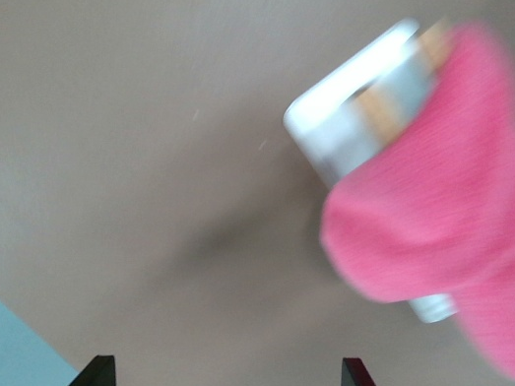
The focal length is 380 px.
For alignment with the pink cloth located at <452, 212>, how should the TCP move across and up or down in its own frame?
Right: 13.8 cm, then up: 6.1 cm
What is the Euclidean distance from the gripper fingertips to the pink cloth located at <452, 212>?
Around 17.4 cm
